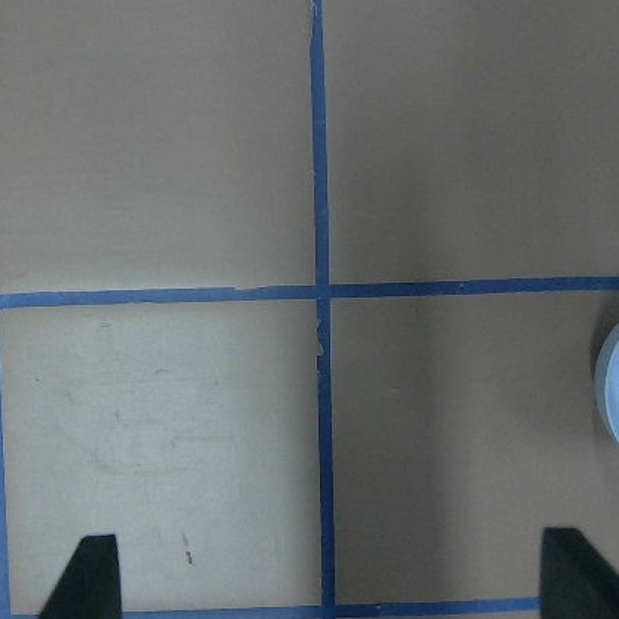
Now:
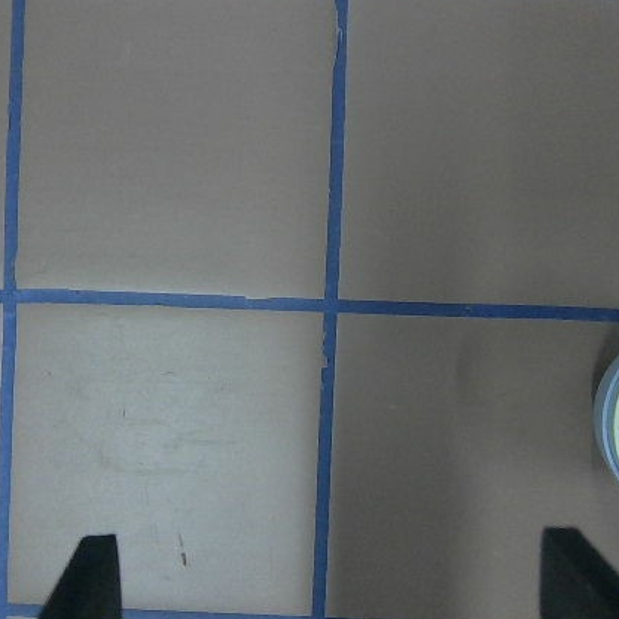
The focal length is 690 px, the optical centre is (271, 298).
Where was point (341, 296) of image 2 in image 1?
[333, 281]
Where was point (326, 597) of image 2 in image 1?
[335, 585]
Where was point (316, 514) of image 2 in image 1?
[320, 503]
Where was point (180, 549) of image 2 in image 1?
[185, 548]
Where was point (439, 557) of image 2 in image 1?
[446, 537]
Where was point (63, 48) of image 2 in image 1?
[25, 39]
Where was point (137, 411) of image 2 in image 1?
[131, 412]
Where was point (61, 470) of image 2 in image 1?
[57, 478]
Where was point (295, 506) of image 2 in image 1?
[298, 497]
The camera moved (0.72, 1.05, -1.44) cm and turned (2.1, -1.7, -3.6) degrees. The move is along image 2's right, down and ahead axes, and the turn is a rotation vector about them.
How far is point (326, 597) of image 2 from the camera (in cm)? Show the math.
In image 1: (335, 585)
Lens distortion: small
Corrected for the turn = (335, 585) rotated by (-2.1, 1.7, 3.6) degrees = (338, 620)
Disparity in y = 620 - 597 = 23 px
Pixels from centre = 620 - 298 = 322 px
Depth = (focal length * move down - pixels from centre * move ahead) / disparity = (690 * 1.05 - 322 * (-1.44)) / 23 = (724.5 - (-463.68)) / 23 = 1188.18 / 23 = 51.7 cm
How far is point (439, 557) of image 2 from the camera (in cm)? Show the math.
In image 1: (446, 537)
Lens distortion: small
Corrected for the turn = (446, 537) rotated by (-2.1, 1.7, 3.6) degrees = (454, 579)
Disparity in y = 579 - 557 = 22 px
Pixels from centre = 579 - 298 = 281 px
Depth = (focal length * move down - pixels from centre * move ahead) / disparity = (690 * 1.05 - 281 * (-1.44)) / 22 = (724.5 - (-404.64)) / 22 = 1129.14 / 22 = 51.3 cm
